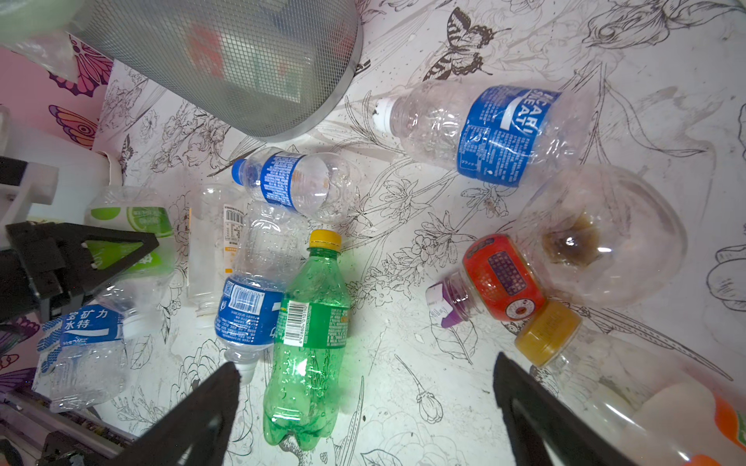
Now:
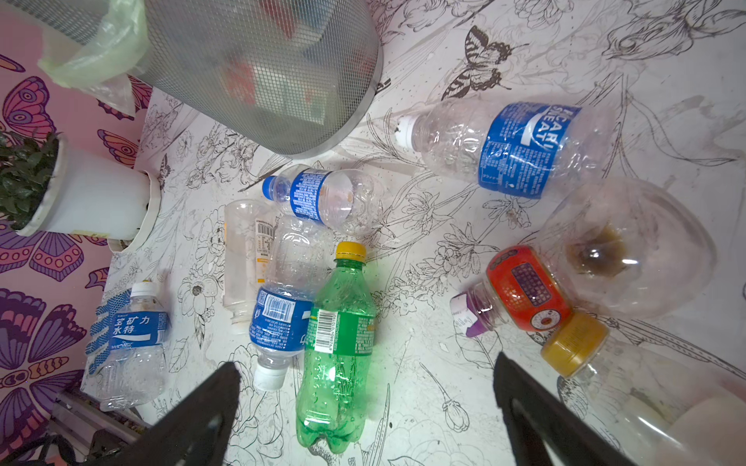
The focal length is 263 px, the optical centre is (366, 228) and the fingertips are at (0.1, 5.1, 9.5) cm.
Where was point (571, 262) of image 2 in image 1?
[547, 251]
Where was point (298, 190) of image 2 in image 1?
[269, 174]
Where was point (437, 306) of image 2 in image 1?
[413, 296]
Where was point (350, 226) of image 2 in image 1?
[325, 214]
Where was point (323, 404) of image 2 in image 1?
[291, 400]
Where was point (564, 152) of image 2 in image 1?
[543, 138]
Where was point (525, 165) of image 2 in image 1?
[504, 151]
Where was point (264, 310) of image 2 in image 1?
[230, 301]
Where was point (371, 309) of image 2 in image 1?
[345, 300]
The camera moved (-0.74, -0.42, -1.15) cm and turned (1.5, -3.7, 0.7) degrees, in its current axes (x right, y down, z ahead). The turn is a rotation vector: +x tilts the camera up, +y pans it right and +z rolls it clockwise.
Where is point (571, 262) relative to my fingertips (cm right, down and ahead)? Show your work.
Match in image 1: (547, 251)
Lens distortion: small
Corrected for the turn = (547, 251) rotated by (-1.5, 3.7, -0.7) degrees = (574, 257)
Parallax in y = 257 − 262 = -5 px, too small to triangulate
Depth ≈ 16.9 cm
Right of the camera ≈ 13.3 cm
Down from the camera ≈ 2.1 cm
Offset = (right, down, depth) − fingertips = (13.3, 2.1, 16.9) − (0.1, 5.1, 9.5) = (13.2, -3.0, 7.4) cm
If I closed now, would that point be between the fingertips? no
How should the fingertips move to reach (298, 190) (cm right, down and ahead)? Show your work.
Match in image 1: (269, 174)
Lens distortion: small
Corrected for the turn = (269, 174) rotated by (-1.5, 3.7, -0.7) degrees = (288, 183)
Parallax in x = 288 − 298 = -10 px
Pixels from centre = 288 − 366 = -78 px
Depth = (focal length × move right − pixels from centre × move ahead) ÷ parallax = (263 × (-0.74) − (-78) × (-1.15)) ÷ (-10) = (-194.62 − 89.7) ÷ (-10) = -284.32 ÷ (-10) = 28.4 cm
Right of the camera ≈ -7.4 cm
Down from the camera ≈ -3.8 cm
Offset = (right, down, depth) − fingertips = (-7.4, -3.8, 28.4) − (0.1, 5.1, 9.5) = (-7.5, -8.9, 18.9) cm
If I closed now, would that point be between the fingertips? no
